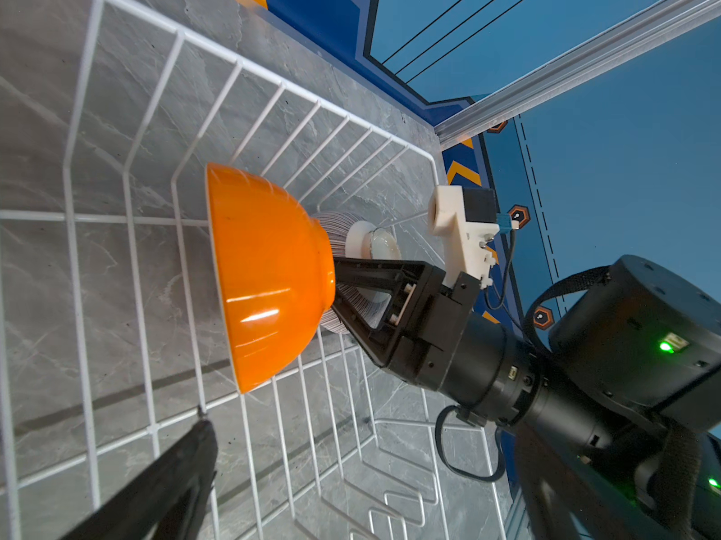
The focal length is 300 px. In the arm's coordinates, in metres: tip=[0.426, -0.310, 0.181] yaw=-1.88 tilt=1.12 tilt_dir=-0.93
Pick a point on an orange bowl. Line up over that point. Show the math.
Orange bowl: at (271, 244)
Going straight down, the gripper lands at: (166, 414)
Offset right in the picture: about -0.011 m, ignoring height (the point only appears right of the landing spot because of the viewpoint)
Offset up in the picture: about 0.071 m
Picture right, in the arm's axes = (cos(yaw), sin(yaw)) = (cos(-1.88), sin(-1.88)) = (-0.304, -0.953)
Picture up, in the arm's axes = (-sin(yaw), cos(yaw)) = (0.953, -0.304)
Move = offset right * picture right + offset up * picture up = -0.011 * (-0.304, -0.953) + 0.071 * (0.953, -0.304) = (0.071, -0.011) m
New position = tip + move = (0.426, -0.310) + (0.071, -0.011) = (0.497, -0.321) m
Length of the move = sqrt(0.071^2 + (-0.011)^2) = 0.072 m
Lined up to begin with (within 0.02 m)? 0.072 >= 0.02, so no
